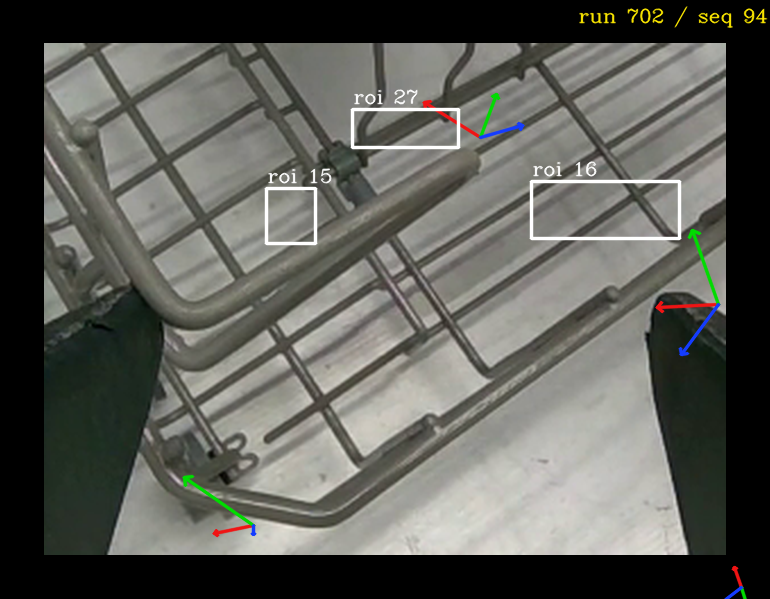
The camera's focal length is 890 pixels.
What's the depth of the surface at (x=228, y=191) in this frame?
approximately 15.5 inches
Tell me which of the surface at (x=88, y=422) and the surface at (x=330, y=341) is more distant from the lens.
the surface at (x=330, y=341)
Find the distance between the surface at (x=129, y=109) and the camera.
approximately 15.2 inches
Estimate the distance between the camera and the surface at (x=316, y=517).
approximately 10.2 inches
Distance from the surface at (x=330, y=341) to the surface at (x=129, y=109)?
approximately 5.2 inches
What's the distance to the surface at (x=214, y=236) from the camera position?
approximately 14.8 inches
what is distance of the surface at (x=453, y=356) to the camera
approximately 15.6 inches
